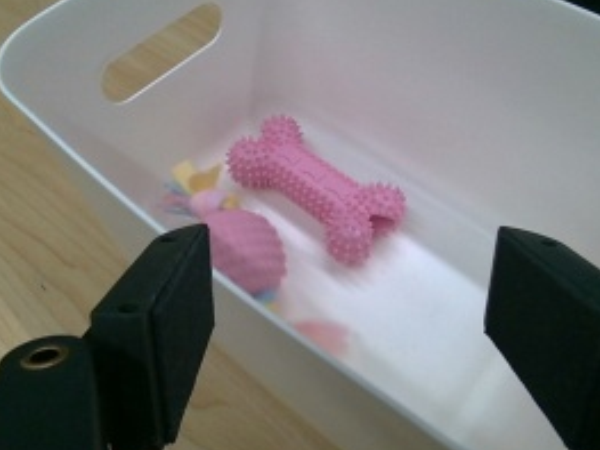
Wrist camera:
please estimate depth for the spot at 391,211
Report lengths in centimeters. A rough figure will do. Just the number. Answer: 29
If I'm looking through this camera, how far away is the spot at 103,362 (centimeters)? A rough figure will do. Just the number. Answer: 7
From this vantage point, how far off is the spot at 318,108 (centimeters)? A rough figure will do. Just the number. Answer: 35
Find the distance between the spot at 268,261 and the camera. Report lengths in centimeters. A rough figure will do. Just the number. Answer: 27
